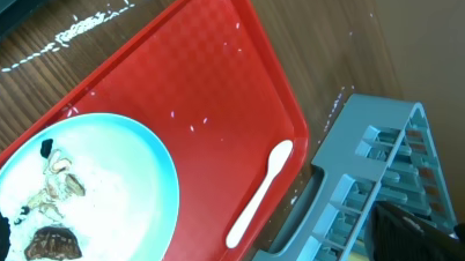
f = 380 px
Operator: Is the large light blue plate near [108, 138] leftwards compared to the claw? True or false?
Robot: True
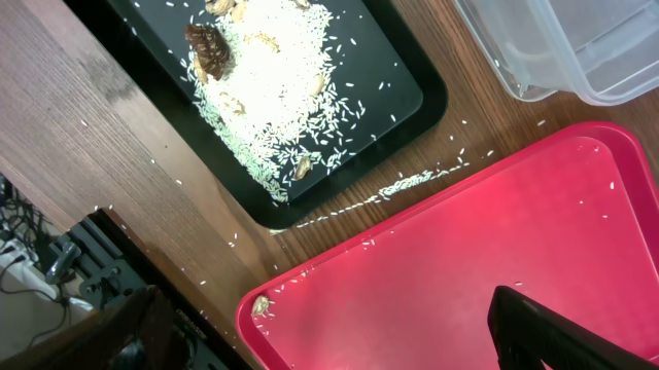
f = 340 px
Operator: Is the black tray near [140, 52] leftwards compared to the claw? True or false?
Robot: True
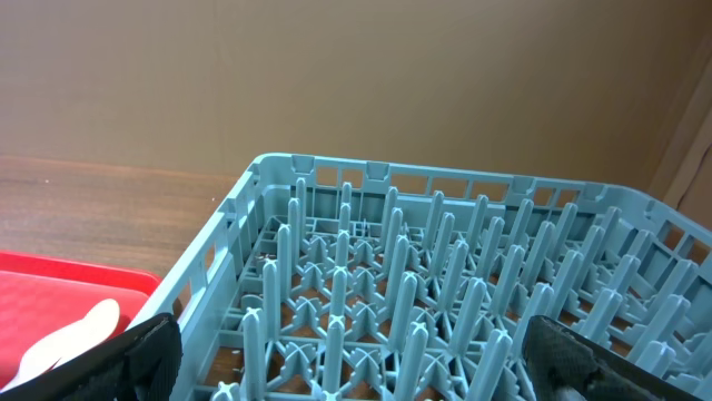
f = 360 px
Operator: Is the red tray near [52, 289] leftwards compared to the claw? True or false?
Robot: True
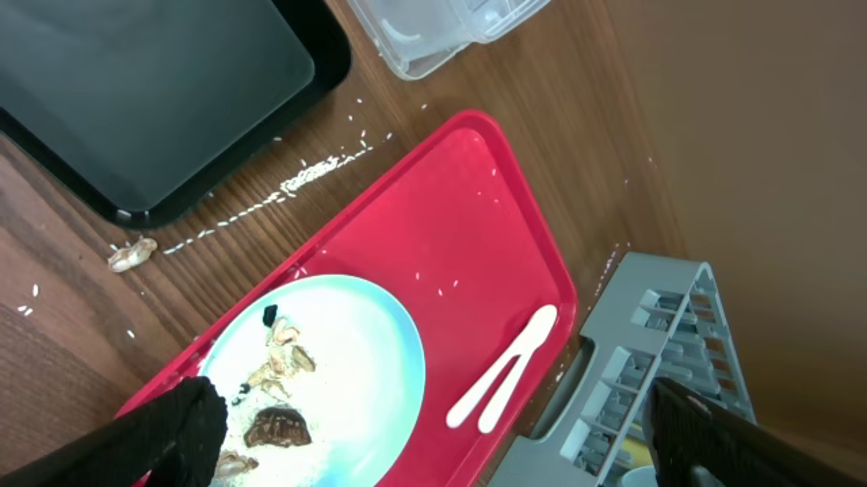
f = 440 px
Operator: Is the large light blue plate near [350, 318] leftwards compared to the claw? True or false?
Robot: True
